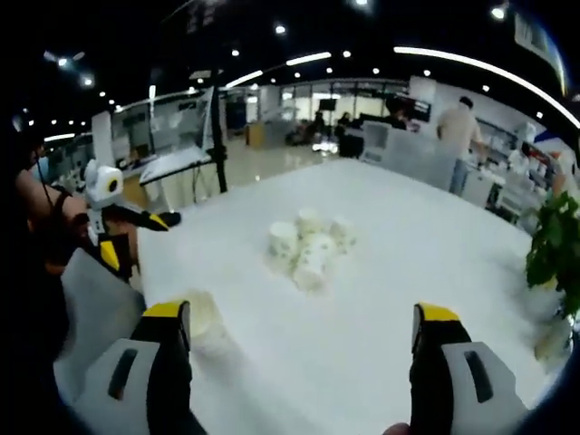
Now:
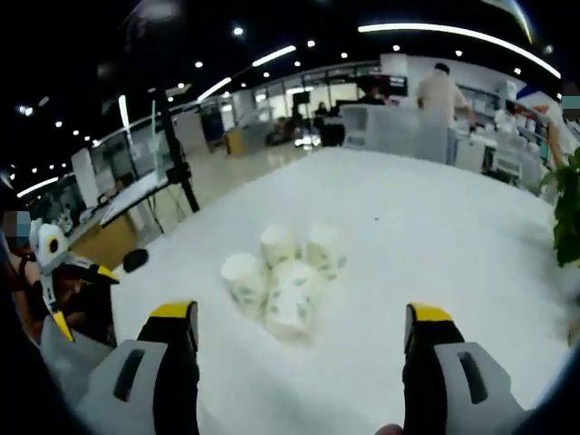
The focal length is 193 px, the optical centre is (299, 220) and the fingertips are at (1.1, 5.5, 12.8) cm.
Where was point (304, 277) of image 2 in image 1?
[328, 245]
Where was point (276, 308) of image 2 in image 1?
[307, 261]
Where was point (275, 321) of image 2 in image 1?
[304, 269]
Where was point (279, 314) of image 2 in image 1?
[309, 264]
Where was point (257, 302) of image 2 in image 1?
[289, 258]
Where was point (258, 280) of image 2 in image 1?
[293, 243]
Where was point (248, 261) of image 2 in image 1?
[289, 227]
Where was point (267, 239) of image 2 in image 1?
[304, 215]
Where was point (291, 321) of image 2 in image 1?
[317, 270]
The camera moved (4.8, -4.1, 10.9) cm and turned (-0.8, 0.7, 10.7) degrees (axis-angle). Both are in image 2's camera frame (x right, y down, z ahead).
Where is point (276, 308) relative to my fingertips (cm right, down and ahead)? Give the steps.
Match in image 1: (307, 261)
Lens distortion: too large to triangulate
Depth ~ 20.5 cm
Right of the camera ~ -2.6 cm
Down from the camera ~ 10.2 cm
From the fingertips = (right, down, depth) - fingertips = (-2.6, 10.2, 20.5) - (1.1, 5.5, 12.8) = (-3.7, 4.7, 7.7) cm
Between the fingers? no
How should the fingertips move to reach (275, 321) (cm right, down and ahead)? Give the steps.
Match in image 1: (304, 269)
Lens distortion: too large to triangulate
Depth ~ 19.9 cm
Right of the camera ~ -2.8 cm
Down from the camera ~ 11.6 cm
From the fingertips = (right, down, depth) - fingertips = (-2.8, 11.6, 19.9) - (1.1, 5.5, 12.8) = (-3.9, 6.1, 7.1) cm
Between the fingers? no
